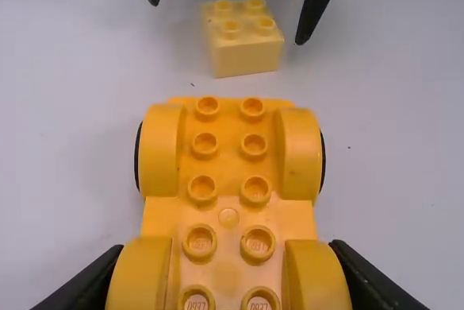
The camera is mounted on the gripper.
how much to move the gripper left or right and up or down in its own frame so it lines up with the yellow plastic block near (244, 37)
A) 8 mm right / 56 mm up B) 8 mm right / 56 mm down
A

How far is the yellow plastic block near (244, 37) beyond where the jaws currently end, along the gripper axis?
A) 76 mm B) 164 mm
A

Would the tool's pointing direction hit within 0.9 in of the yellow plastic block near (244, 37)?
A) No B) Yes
A

